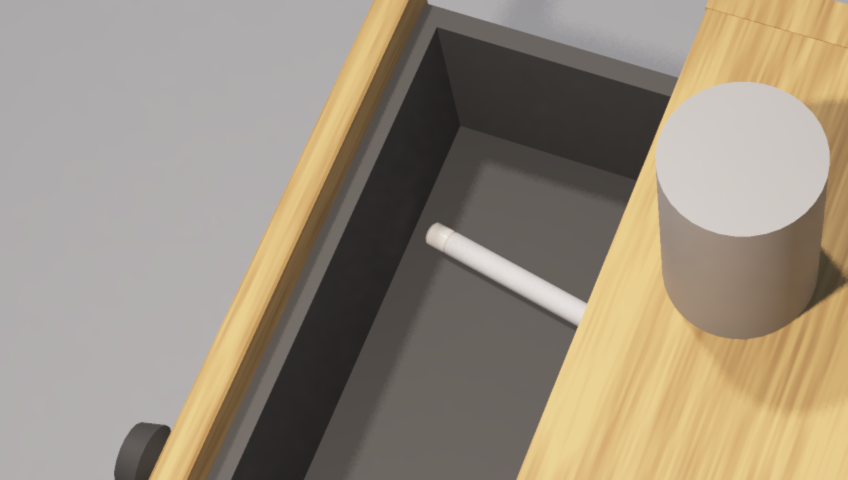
(1) Determine whether the cylinder is narrower than 11cm.
Solution: Yes.
(2) how far between the cylinder at x=741, y=208 and the pen at x=506, y=273
Answer in cm.
Solution: Around 21.2cm.
(3) What distance separates the pen from the camera in cm?
Solution: Close to 80.6cm.
